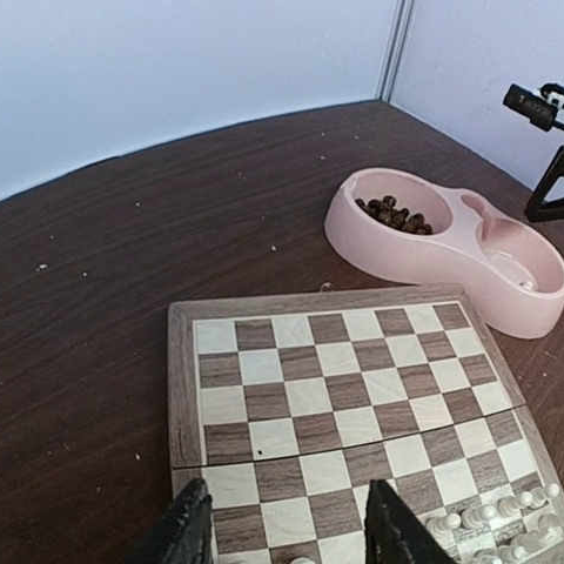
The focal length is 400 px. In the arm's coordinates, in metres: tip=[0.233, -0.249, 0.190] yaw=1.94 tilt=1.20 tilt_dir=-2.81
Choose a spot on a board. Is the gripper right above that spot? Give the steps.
Board: pixel (307, 396)
Going straight down, the gripper lands at: (258, 557)
Gap right in the picture ≈ 0.030 m
Gap up in the picture ≈ 0.115 m
Picture right, in the arm's axes = (cos(yaw), sin(yaw)) = (cos(1.94), sin(1.94)) = (-0.361, 0.933)
Picture up, in the arm's axes = (-sin(yaw), cos(yaw)) = (-0.933, -0.361)
Move = gap right * picture right + gap up * picture up = 0.030 * (-0.361, 0.933) + 0.115 * (-0.933, -0.361) = (-0.118, -0.014) m
Target = tip + move = (0.233, -0.249) + (-0.118, -0.014) = (0.115, -0.263) m
Distance to move = sqrt((-0.118)^2 + (-0.014)^2) = 0.119 m
Lined up (within 0.02 m)? 0.119 >= 0.02, so no
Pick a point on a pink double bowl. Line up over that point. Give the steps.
Pink double bowl: pixel (475, 252)
Going straight down, the gripper lands at: (258, 557)
Gap right in the picture ≈ 0.208 m
Gap up in the picture ≈ 0.272 m
Picture right, in the arm's axes = (cos(yaw), sin(yaw)) = (cos(1.94), sin(1.94)) = (-0.361, 0.933)
Picture up, in the arm's axes = (-sin(yaw), cos(yaw)) = (-0.933, -0.361)
Move = gap right * picture right + gap up * picture up = 0.208 * (-0.361, 0.933) + 0.272 * (-0.933, -0.361) = (-0.329, 0.096) m
Target = tip + move = (0.233, -0.249) + (-0.329, 0.096) = (-0.096, -0.153) m
Distance to move = sqrt((-0.329)^2 + 0.096^2) = 0.343 m
Lined up before moving (within 0.02 m)? 0.343 >= 0.02, so no
